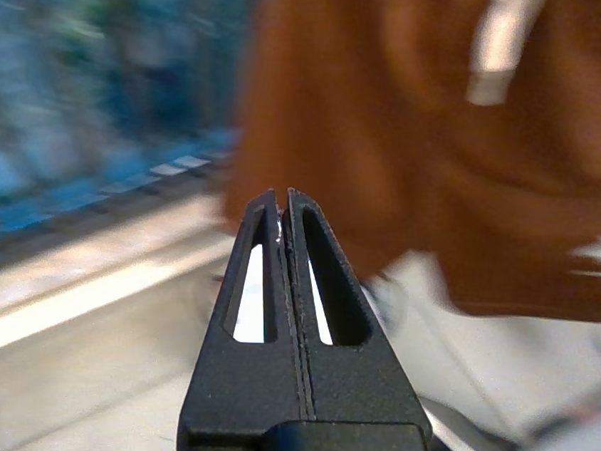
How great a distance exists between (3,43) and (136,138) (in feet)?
1.172

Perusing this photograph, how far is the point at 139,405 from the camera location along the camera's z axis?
4.038 feet

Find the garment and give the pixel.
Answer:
(424,141)

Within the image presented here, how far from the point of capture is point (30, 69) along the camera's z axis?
0.758 meters

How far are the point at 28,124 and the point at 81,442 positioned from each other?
2.790 feet

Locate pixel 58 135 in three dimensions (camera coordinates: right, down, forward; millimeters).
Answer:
(-505, -187, 897)

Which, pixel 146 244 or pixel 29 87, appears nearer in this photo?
pixel 29 87

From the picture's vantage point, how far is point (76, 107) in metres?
0.866

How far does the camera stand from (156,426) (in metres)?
1.210

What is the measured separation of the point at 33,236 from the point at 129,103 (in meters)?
0.445

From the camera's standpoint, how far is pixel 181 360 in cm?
130.4

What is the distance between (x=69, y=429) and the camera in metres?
1.180

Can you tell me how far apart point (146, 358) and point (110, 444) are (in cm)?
24.0

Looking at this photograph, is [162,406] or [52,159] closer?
[52,159]

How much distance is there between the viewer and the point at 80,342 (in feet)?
4.238

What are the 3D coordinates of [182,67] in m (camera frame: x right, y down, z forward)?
(-0.248, -0.329, 0.933)

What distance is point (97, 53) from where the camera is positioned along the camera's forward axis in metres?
0.802
